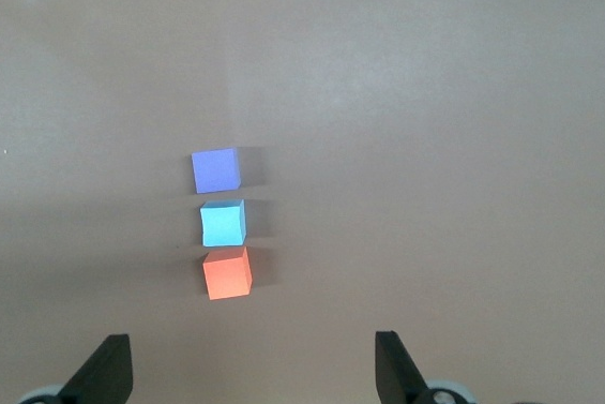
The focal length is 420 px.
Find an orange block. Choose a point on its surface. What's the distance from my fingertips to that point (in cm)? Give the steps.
Where the fingertips would meet: at (253, 339), depth ≈ 16.4 cm
Orange block: at (227, 266), depth ≈ 63.2 cm
Forward = object depth − fingertip depth = 63.2 − 16.4 = 46.8 cm
Right of the fingertips ≈ -7.1 cm
Down from the fingertips ≈ 5.9 cm
Distance = √(forward² + right² + down²) = √(46.8² + (-7.1)² + 5.9²) = 47.7 cm
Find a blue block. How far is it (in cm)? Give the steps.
Position in the image: (215, 167)
Edges: (193, 173), (239, 168)
Size in pixels = √((239 − 193)² + (173 − 168)²) = 46 px
Real size ≈ 6.8 cm
Depth = focal length × real size / size in pixels = 420 × 6.8 / 46 = 62.1 cm
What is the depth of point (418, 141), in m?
0.657
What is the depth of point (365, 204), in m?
0.675
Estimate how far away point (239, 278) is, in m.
0.634
